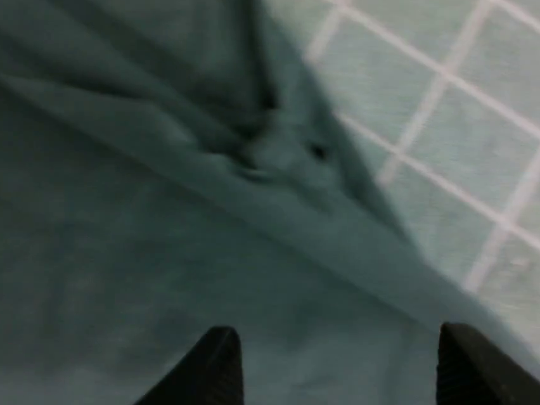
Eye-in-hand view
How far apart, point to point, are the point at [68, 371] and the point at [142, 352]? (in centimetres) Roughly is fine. ~3 centimetres
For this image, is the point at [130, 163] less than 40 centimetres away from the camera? yep
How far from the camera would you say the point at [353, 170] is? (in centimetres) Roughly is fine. Looks like 21 centimetres.
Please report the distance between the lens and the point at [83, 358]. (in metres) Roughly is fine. It's 0.21 metres away.
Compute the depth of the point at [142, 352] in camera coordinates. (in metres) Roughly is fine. Depth: 0.21 metres.
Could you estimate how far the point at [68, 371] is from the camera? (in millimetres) Roughly 213 millimetres.
